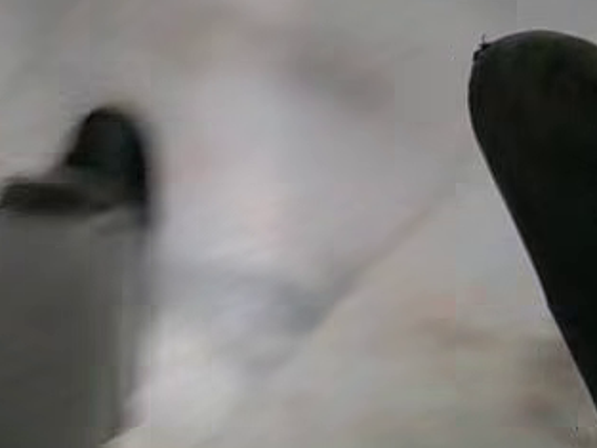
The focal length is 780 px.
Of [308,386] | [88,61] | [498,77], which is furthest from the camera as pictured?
[308,386]

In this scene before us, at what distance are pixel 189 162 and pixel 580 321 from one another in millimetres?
532

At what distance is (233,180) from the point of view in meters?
0.614

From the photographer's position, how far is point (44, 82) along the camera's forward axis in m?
0.563

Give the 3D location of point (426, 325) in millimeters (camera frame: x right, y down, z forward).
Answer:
(108, 86, 701)

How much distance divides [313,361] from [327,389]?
0.031m

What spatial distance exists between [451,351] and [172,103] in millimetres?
332

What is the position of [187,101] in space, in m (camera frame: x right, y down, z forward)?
(-0.086, -0.095, 0.590)

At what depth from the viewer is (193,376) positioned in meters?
0.664

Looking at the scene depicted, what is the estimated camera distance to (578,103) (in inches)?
3.34

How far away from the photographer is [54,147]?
582 mm

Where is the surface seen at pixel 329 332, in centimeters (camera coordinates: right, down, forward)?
(2.4, 9.1, 68.4)

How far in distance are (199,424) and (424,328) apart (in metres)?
0.212

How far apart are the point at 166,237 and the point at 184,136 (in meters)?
0.083

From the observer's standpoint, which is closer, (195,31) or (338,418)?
(195,31)

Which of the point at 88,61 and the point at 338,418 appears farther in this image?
the point at 338,418

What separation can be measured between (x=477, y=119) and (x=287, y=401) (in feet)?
2.015

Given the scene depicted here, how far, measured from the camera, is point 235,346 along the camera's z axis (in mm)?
663

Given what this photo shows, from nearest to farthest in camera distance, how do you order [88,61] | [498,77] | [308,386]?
[498,77]
[88,61]
[308,386]

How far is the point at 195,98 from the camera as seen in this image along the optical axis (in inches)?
23.23

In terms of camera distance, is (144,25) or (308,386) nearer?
(144,25)

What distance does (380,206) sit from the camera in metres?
0.651

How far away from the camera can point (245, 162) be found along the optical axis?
61.1cm
